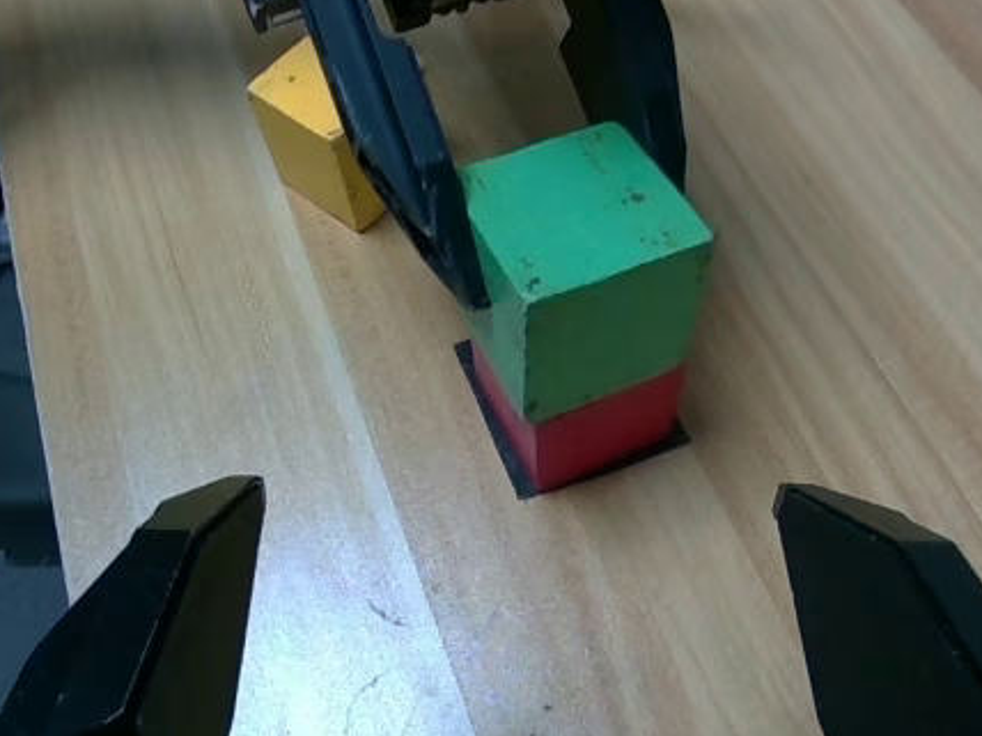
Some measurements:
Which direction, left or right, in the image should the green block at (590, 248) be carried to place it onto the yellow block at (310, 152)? left
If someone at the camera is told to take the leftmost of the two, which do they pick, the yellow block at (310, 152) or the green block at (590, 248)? the yellow block
